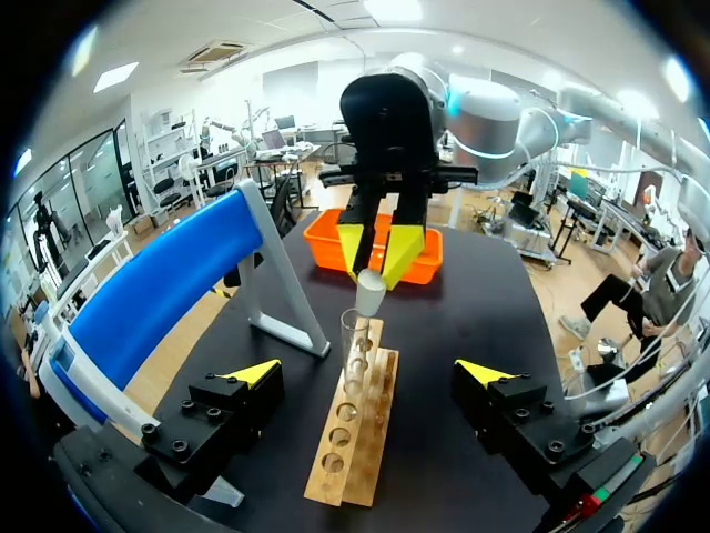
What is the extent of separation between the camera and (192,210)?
2.92 meters

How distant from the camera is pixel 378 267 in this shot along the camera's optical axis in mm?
481

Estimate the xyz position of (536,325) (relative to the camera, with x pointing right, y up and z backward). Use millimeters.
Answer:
(365, -102, -401)

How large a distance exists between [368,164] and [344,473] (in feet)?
0.91

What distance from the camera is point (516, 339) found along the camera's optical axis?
380 millimetres

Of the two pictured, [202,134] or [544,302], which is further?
[202,134]

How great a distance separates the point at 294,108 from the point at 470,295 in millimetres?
5953

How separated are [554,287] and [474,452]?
206.5 centimetres

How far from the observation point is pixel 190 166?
1921 millimetres

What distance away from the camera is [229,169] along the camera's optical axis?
1.80 metres

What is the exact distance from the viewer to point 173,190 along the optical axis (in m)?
2.85

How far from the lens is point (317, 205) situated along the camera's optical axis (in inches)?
105.30

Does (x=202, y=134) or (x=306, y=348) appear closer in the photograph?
(x=306, y=348)

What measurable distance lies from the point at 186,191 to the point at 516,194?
486.2 centimetres

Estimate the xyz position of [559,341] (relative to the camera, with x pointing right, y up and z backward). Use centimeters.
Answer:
(134.8, -44.1, -118.5)

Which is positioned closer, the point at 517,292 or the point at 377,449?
the point at 377,449

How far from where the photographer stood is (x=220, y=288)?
5.178 feet

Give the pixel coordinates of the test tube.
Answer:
(355, 348)
